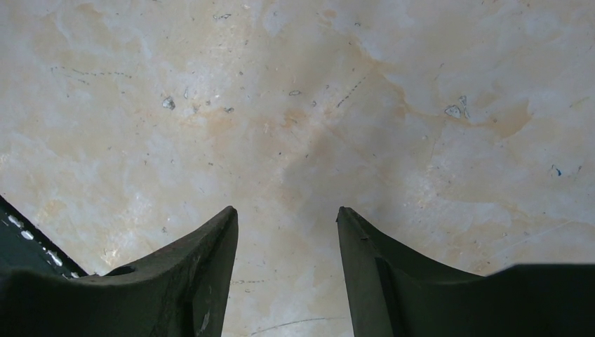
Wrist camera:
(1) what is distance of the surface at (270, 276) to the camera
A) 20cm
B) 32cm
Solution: A)
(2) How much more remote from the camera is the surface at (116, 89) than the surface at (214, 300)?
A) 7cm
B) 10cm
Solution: B)
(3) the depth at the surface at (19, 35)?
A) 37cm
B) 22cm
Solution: B)
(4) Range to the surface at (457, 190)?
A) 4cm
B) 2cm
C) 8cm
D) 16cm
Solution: D)
